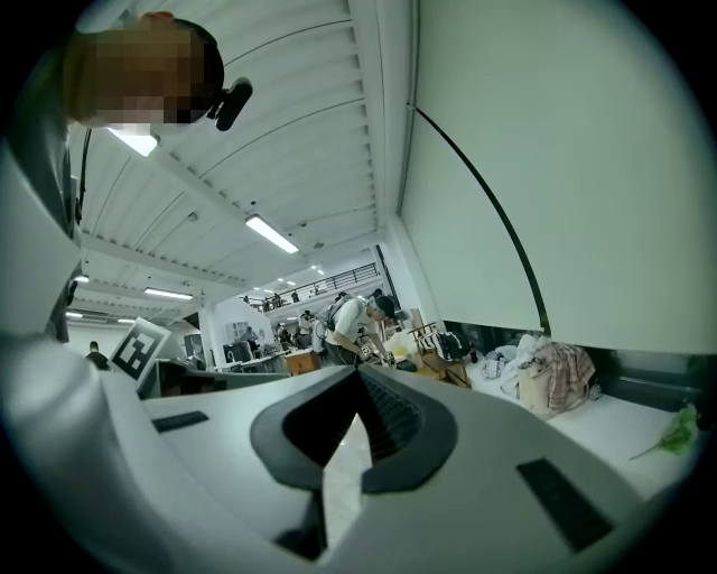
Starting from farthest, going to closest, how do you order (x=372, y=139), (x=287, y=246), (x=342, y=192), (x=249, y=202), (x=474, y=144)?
(x=287, y=246), (x=342, y=192), (x=249, y=202), (x=372, y=139), (x=474, y=144)

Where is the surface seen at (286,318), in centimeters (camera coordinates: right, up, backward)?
(-206.7, -101.3, -457.6)

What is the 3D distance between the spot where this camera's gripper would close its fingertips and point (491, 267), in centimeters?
127.6

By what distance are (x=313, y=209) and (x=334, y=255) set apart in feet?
5.035

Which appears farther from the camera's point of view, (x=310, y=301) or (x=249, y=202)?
(x=310, y=301)

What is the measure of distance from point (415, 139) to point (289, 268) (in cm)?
372.2

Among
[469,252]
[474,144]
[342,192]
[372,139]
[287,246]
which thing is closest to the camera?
[474,144]

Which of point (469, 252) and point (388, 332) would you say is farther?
point (388, 332)

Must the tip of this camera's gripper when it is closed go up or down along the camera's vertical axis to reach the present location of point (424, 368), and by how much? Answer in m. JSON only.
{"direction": "down", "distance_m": 0.818}

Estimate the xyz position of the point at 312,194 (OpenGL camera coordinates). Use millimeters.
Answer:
(-657, 1262, -2192)

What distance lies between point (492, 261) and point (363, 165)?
190.5 centimetres

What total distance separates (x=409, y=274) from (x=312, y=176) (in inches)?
77.54

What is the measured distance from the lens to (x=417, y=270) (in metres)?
2.523

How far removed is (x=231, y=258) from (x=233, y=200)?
1639 mm

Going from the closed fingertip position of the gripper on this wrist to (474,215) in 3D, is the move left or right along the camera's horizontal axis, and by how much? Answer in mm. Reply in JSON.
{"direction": "right", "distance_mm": 806}

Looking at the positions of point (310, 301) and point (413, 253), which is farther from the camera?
point (310, 301)

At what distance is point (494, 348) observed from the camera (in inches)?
52.47

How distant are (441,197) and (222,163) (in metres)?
2.179

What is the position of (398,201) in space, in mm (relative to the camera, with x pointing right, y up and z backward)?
(608, 1260, -2403)

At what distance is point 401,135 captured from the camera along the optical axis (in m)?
1.326

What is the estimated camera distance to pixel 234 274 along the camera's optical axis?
3.548 metres

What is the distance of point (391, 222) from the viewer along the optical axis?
2.757 m

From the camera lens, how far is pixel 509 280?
2.754 feet

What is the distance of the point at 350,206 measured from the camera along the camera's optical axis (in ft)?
8.956

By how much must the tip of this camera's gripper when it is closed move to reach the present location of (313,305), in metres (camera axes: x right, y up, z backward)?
(-1.262, -0.560, -4.518)

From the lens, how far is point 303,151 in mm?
1514

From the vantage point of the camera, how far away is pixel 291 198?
2.139 meters
